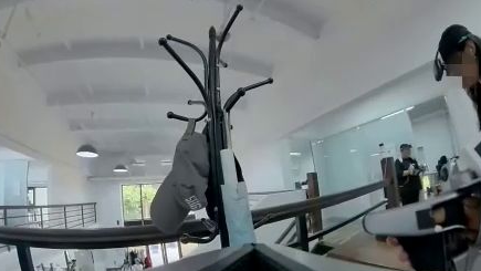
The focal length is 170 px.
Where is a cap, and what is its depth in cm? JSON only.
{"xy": [180, 194], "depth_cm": 36.0}
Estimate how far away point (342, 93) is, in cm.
238.7
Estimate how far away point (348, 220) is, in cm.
115.6
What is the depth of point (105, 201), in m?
4.562
